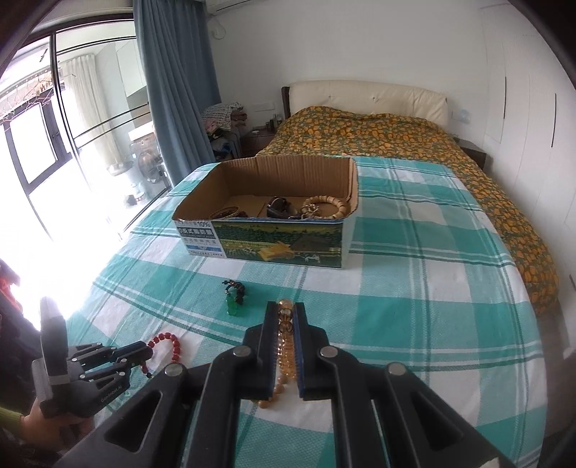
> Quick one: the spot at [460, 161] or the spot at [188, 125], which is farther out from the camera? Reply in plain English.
Farther: the spot at [188, 125]
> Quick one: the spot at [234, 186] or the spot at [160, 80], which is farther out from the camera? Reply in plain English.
Farther: the spot at [160, 80]
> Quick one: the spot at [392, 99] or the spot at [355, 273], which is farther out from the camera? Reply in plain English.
Farther: the spot at [392, 99]
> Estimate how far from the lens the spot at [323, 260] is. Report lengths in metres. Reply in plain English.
Close to 0.306 m.
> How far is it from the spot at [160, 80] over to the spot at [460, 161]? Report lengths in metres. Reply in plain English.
Just about 2.367 m.
